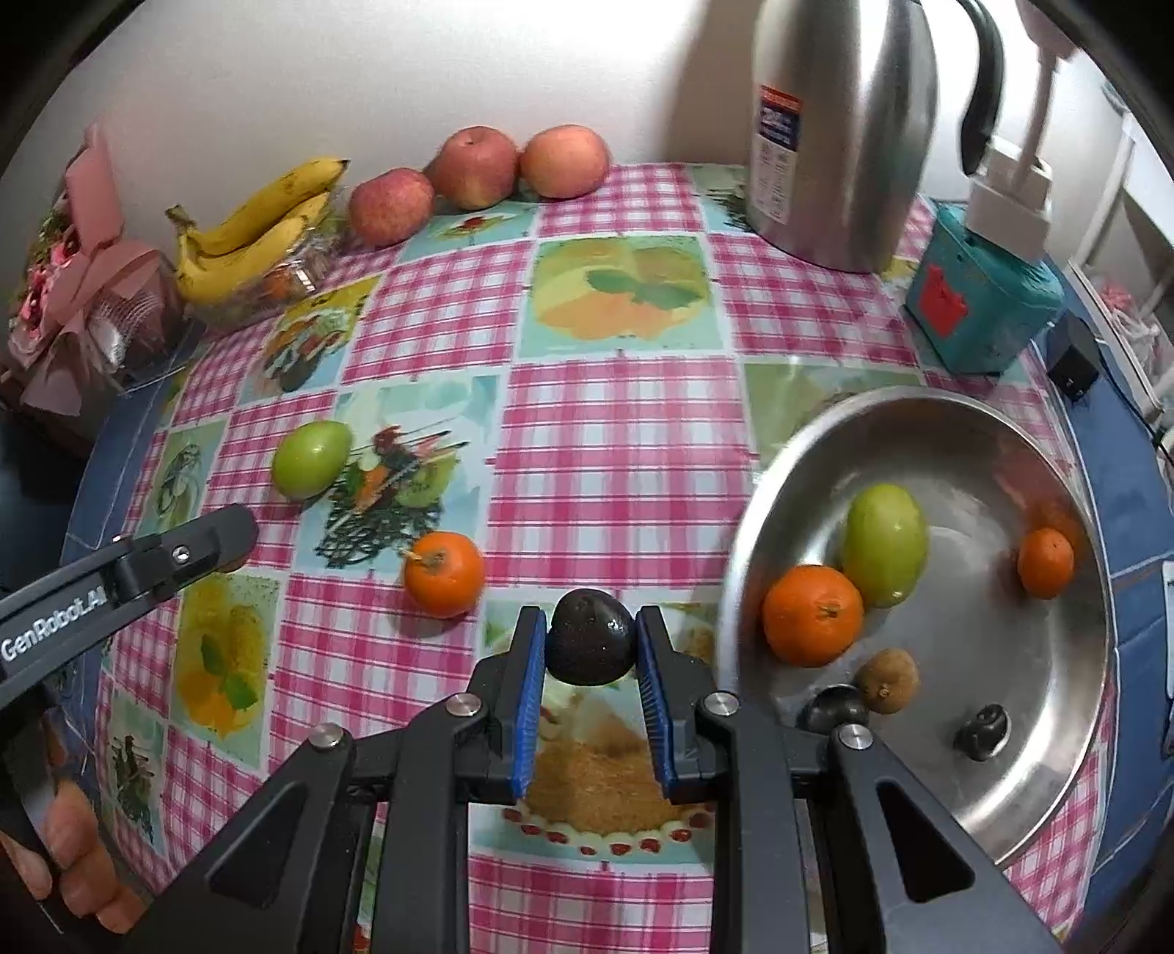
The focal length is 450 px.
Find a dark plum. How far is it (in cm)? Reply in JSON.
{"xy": [591, 637], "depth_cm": 11.6}
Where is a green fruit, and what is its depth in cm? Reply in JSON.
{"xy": [885, 545], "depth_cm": 14.4}
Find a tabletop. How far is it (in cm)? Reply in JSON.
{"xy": [610, 456], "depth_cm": 21.2}
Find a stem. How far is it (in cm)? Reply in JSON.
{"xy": [431, 561], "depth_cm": 17.2}
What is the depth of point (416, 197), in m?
0.295
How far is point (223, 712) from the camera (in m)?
0.186
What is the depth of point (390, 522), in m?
0.217
